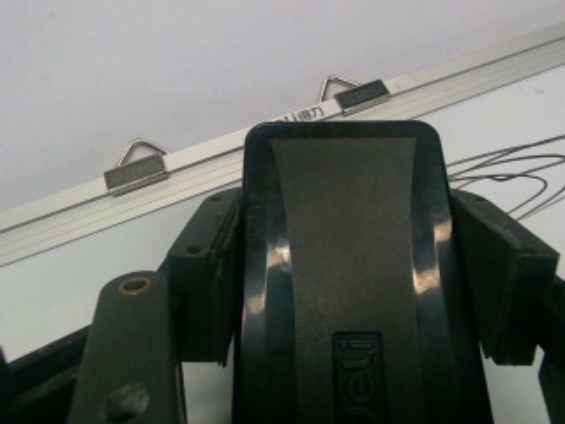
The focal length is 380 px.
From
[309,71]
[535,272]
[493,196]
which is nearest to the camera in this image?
[535,272]

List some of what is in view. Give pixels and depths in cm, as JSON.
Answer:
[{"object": "black eraser", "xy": [343, 265], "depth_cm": 7.8}]

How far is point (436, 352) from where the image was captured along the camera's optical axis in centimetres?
6.9

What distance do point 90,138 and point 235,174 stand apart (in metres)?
0.062

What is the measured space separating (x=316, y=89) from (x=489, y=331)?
0.363 feet

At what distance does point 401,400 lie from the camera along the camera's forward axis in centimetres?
6.6

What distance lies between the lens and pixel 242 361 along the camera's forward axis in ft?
0.239

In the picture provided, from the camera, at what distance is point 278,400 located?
0.069 meters

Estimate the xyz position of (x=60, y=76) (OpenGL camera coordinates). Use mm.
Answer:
(-89, 55, -158)

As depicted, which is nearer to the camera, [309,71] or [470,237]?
[470,237]

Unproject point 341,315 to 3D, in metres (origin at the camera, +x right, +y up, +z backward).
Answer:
(0.011, -0.020, -0.074)

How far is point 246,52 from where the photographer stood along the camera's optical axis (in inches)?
6.32

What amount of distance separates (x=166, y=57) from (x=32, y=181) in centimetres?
7.0

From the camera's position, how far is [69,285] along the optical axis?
0.115 meters

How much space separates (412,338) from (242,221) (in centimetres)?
4.2

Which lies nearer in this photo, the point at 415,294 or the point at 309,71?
the point at 415,294

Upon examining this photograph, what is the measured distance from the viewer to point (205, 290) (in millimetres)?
69

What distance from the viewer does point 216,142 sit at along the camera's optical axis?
0.126 m
